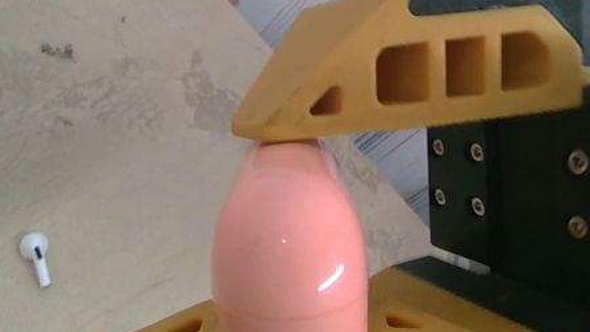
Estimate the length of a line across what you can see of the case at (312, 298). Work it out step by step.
True size ≈ 2.0 cm
Edge pixels: (213, 298), (367, 298)
Size in the image = 367 - 213 = 154 px
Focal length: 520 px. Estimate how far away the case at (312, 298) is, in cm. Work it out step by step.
Distance = focal length · true size / size in the image = 520 · 2.0 / 154 = 6.8 cm
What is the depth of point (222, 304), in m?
0.066
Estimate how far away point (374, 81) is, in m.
0.091
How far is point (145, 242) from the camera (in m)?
0.375
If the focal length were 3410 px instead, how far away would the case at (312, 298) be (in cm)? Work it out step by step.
Distance = focal length · true size / size in the image = 3410 · 2.0 / 154 = 44.3 cm
